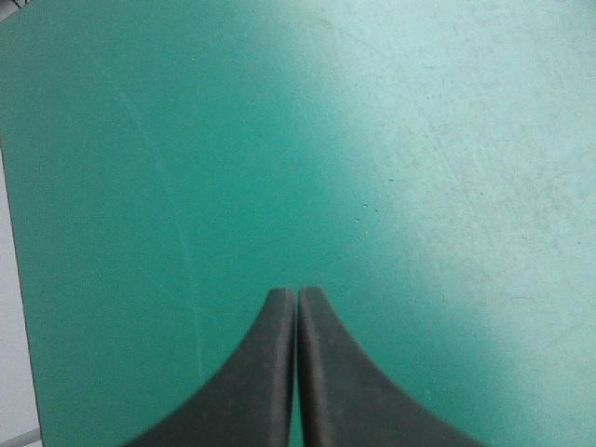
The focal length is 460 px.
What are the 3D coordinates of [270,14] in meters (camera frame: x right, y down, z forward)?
(-0.023, -0.179, 0.444)

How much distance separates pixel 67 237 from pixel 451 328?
0.374 metres

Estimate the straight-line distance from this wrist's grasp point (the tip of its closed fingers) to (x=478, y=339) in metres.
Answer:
0.248

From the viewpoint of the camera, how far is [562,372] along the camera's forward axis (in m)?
0.303

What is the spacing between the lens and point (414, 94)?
0.377 m

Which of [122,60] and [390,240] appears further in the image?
[122,60]

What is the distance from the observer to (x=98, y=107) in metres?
0.495

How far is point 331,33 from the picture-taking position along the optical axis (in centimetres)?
41.7

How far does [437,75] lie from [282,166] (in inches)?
5.80

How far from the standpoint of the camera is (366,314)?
35.3cm

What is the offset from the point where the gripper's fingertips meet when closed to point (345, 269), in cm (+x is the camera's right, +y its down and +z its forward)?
(3.9, 2.4, 24.6)

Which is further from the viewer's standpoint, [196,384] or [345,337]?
[196,384]

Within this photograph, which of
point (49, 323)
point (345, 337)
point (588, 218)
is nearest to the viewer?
point (345, 337)

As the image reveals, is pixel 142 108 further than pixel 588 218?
Yes

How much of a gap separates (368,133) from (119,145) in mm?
257

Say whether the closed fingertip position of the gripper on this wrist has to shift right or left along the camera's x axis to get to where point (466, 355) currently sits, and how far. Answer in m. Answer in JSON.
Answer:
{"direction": "right", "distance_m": 0.118}

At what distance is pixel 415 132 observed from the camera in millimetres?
370

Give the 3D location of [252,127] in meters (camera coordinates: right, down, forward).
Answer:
(-0.038, -0.068, 0.424)

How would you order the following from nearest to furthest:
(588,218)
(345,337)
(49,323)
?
(345,337)
(588,218)
(49,323)

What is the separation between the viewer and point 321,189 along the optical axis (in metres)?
0.388

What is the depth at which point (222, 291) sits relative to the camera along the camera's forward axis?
1.307 ft

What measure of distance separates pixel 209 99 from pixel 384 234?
0.705 ft

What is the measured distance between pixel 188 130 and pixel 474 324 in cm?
30.2

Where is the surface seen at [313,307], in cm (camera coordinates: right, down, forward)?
(0.4, 2.4, 10.3)

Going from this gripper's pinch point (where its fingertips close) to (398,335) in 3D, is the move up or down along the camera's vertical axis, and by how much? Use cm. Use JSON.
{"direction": "down", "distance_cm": 6.9}

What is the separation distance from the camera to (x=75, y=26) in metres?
0.534

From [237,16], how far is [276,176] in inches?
6.84
